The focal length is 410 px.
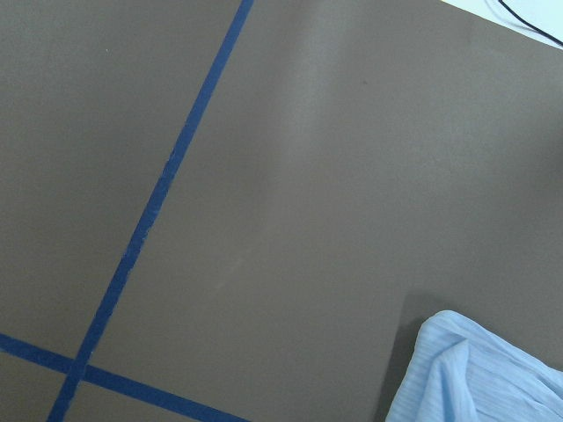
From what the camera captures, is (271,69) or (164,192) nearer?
(164,192)

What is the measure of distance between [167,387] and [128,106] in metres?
0.206

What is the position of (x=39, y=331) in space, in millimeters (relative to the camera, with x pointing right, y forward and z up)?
(-158, 266, -77)

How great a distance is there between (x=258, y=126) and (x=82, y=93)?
0.136 meters

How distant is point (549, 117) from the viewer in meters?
0.369

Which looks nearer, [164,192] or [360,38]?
[164,192]

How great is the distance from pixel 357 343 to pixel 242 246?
0.355ft

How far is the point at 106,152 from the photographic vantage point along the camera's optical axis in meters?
0.302

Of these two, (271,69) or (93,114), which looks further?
(271,69)

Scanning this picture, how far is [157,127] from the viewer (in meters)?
0.313

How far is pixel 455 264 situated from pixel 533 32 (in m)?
0.398

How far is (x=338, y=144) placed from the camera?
0.332 meters

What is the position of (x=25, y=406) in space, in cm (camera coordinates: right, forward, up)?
(-16.0, 25.3, -12.1)

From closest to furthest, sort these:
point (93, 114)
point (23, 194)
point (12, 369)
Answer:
point (12, 369), point (23, 194), point (93, 114)

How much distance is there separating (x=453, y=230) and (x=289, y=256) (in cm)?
13.4

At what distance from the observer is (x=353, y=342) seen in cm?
29.3

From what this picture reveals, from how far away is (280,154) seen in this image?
322 millimetres

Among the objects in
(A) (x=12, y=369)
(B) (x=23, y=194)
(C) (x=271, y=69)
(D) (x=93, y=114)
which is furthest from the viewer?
(C) (x=271, y=69)

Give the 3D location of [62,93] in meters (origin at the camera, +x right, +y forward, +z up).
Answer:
(-0.167, 0.309, 0.091)

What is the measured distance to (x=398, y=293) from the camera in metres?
0.307

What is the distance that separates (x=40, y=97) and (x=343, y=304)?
27.3cm

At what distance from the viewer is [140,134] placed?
1.016 ft

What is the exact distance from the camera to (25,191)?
0.287 m
